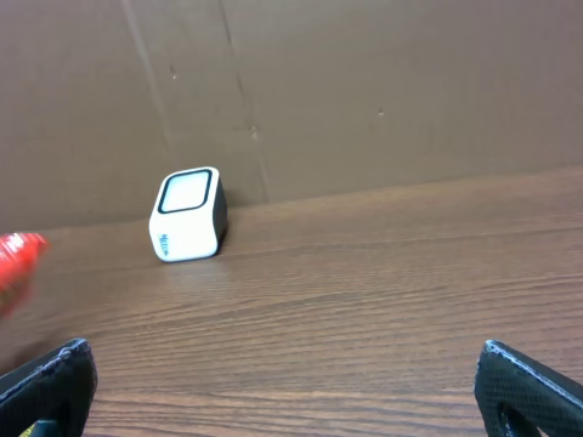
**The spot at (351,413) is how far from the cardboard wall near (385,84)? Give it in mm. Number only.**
435

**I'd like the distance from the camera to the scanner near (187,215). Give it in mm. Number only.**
517

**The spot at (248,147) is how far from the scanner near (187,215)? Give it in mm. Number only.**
169

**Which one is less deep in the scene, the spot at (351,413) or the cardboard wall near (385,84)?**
spot at (351,413)

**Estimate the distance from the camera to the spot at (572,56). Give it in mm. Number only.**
505

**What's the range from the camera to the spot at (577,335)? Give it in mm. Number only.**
308

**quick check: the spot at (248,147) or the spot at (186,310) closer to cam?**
spot at (186,310)

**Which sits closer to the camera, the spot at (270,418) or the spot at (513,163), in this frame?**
spot at (270,418)

